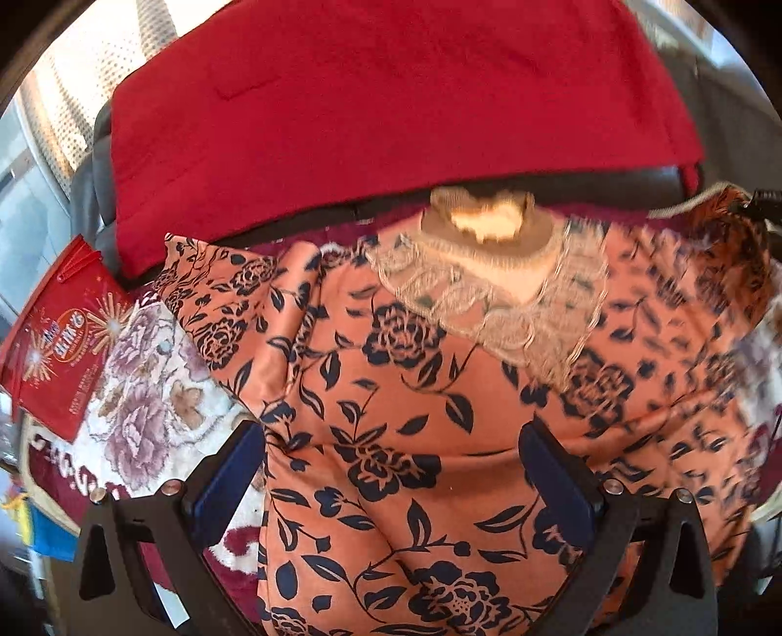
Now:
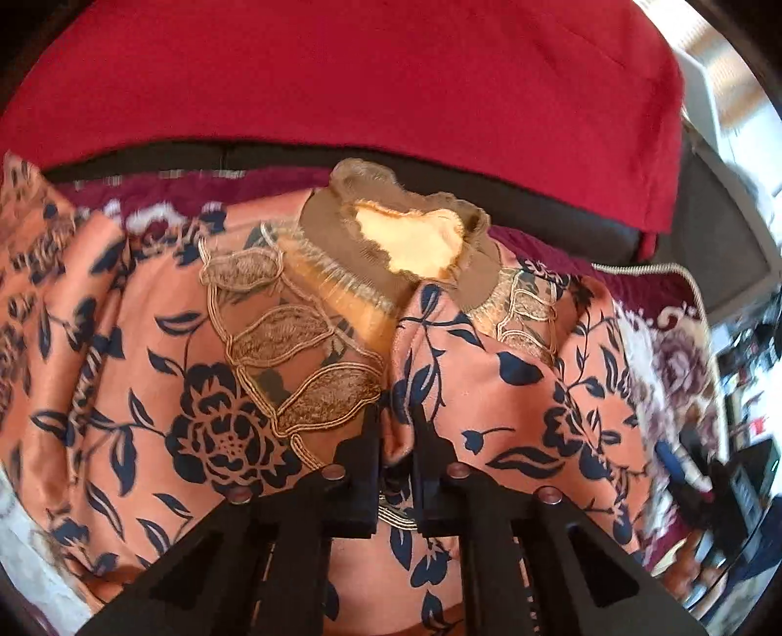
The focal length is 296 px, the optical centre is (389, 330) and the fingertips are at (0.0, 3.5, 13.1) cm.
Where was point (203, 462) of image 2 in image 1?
[389, 351]
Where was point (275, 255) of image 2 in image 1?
[413, 247]
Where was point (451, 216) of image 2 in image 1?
[510, 204]
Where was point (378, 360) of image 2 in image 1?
[483, 280]
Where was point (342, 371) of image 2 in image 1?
[464, 289]
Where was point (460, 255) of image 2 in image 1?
[522, 223]
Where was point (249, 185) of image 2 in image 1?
[381, 221]
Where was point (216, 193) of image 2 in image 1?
[361, 232]
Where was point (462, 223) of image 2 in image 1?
[518, 206]
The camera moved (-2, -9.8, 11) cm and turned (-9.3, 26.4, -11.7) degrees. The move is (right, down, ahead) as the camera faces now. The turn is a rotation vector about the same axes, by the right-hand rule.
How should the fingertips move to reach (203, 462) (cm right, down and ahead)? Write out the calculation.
Same point in image 1: (389, 351)
Lens distortion: too large to triangulate
Estimated depth ≈ 11.4 cm
Right of the camera ≈ -9.2 cm
Down from the camera ≈ 6.5 cm
Offset = (right, down, depth) − fingertips = (-9.2, 6.5, 11.4) − (0.0, 3.5, 13.1) = (-9.2, 3.0, -1.7) cm
Would closing now pinch that exact spot? no
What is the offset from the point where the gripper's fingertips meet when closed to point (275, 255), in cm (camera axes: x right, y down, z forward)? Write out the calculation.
Same point in image 1: (413, 247)
Lens distortion: small
With the camera's turn undone = (413, 247) rotated by (9.3, -26.4, 11.7) degrees = (293, 177)
Disparity in y = 177 − 255 = -78 px
Pixels from centre = 177 − 330 = -153 px
Depth = (focal length × move down − pixels from centre × move ahead) / disparity = (296 × (-9.8) − (-153) × 11) / (-78) = (-2900.8 − (-1683)) / (-78) = -1217.8 / (-78) = 15.6 cm
Right of the camera ≈ -6.5 cm
Down from the camera ≈ -4.3 cm
Offset = (right, down, depth) − fingertips = (-6.5, -4.3, 15.6) − (0.0, 3.5, 13.1) = (-6.5, -7.8, 2.5) cm
Would closing now pinch that exact spot? no
